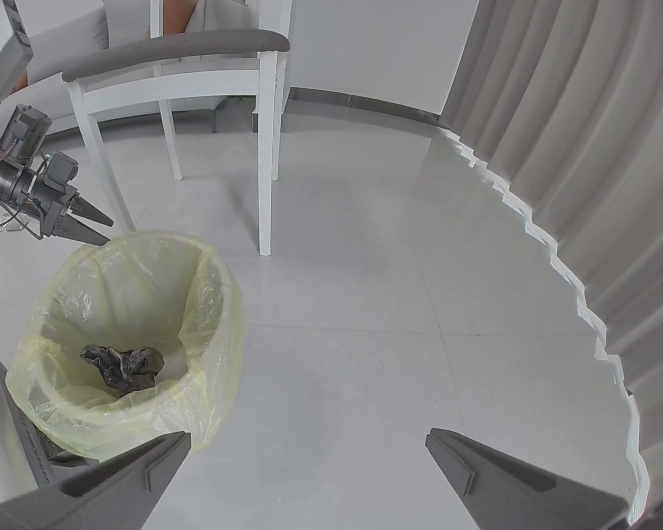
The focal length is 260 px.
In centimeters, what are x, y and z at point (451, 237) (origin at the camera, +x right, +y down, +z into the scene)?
(39.4, -9.8, 82.2)

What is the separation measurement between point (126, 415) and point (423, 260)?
2.353ft

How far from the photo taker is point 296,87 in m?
1.65

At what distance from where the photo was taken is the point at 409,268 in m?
0.67

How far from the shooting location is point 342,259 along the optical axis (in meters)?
0.65

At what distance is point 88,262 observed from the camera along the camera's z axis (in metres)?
0.23

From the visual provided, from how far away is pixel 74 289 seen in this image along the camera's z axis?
0.21 m

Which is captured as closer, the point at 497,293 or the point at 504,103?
the point at 497,293

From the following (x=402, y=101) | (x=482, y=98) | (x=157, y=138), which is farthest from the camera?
(x=402, y=101)

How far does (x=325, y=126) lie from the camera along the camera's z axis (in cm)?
135.8

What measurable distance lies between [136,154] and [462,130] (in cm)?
193.4

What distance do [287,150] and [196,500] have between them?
1161mm

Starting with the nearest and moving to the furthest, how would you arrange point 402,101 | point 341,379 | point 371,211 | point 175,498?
1. point 175,498
2. point 341,379
3. point 371,211
4. point 402,101

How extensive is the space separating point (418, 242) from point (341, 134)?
0.84 meters

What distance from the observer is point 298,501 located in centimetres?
28.0

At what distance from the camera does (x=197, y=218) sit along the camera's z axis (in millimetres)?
670

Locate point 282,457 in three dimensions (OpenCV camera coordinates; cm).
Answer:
(-7.2, 29.5, 32.4)

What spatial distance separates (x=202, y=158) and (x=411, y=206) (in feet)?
2.67

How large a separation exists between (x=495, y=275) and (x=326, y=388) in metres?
0.64

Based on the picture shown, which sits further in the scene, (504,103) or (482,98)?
(482,98)

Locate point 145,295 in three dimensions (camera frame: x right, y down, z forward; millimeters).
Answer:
(-261, 35, 306)

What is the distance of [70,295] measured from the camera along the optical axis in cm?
20.9

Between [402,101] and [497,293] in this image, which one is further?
[402,101]
